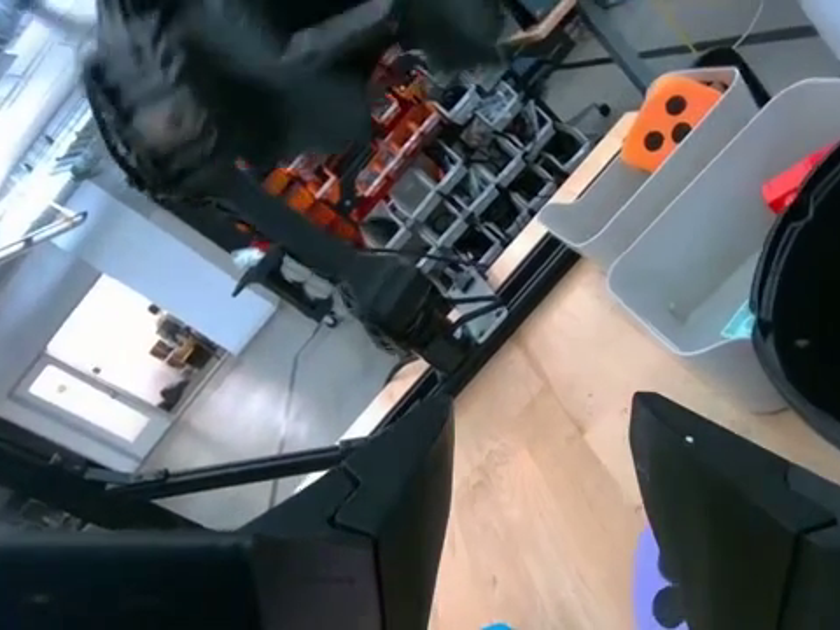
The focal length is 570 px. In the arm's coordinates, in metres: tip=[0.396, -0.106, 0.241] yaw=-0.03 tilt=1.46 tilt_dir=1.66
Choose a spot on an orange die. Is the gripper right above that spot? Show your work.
Orange die: pixel (679, 121)
Spot straight below the gripper: below the picture
Error right in the picture ≈ 0.090 m
Error up in the picture ≈ 0.402 m
Picture right, in the arm's axes = (cos(yaw), sin(yaw)) = (cos(-0.03), sin(-0.03)) = (1.000, -0.030)
Picture up, in the arm's axes = (-sin(yaw), cos(yaw)) = (0.030, 1.000)
Move = error right × picture right + error up × picture up = 0.090 × (1.000, -0.030) + 0.402 × (0.030, 1.000) = (0.102, 0.399) m
New position = tip + move = (0.396, -0.106) + (0.102, 0.399) = (0.498, 0.293) m
Distance to move = √(0.102² + 0.399²) = 0.412 m
Lined up (within 0.02 m)? 0.412 ≥ 0.02, so no
